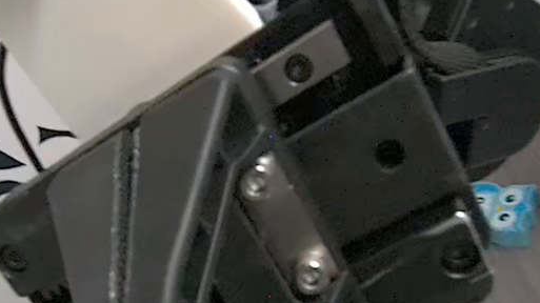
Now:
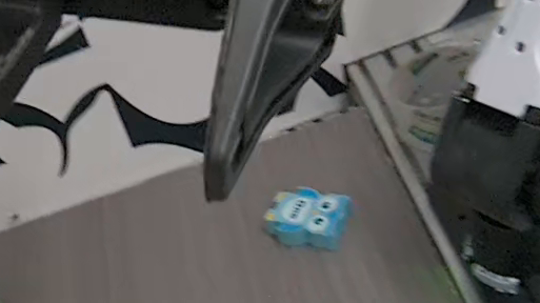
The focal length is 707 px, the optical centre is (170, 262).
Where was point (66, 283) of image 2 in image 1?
out of view
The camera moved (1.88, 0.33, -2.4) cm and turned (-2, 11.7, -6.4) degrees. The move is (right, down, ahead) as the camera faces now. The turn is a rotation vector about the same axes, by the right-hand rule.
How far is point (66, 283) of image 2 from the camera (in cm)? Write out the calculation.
Same point in image 1: out of view, so can't triangulate
Depth by eye ≈ 71.1 cm
